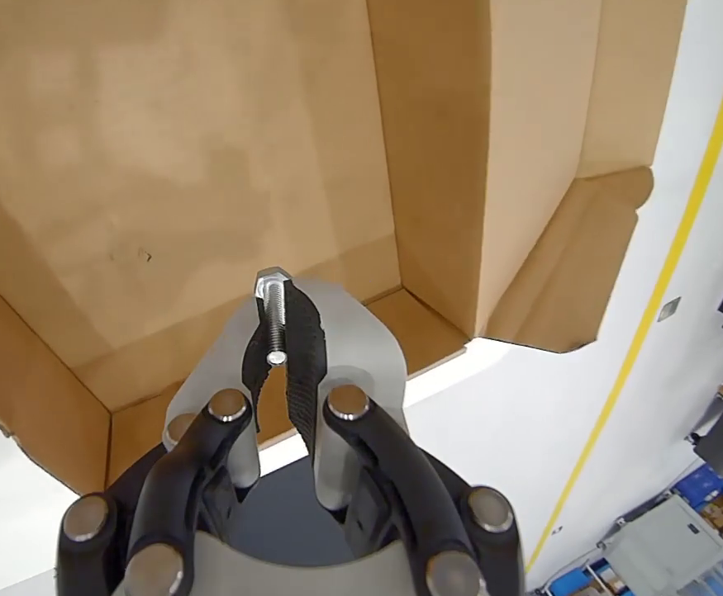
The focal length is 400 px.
Seen from the camera, the open brown cardboard box at x=91, y=91 lies at a depth of 0.14 m.
The point at x=303, y=186 has a depth from the camera of 0.20 m.
Compared with the point at x=620, y=427, the point at x=627, y=577 is farther from the lens by 2.11 m.
Between the point at x=600, y=441 and the point at x=533, y=416, the object deeper in the scene is the point at x=600, y=441.
The point at x=624, y=330 appears at a camera distance of 2.03 m.
The distance between the lens and the point at x=478, y=114 is 0.15 m.
The direct distance between the open brown cardboard box at x=91, y=91 and the point at x=533, y=416 works out to 2.42 m.
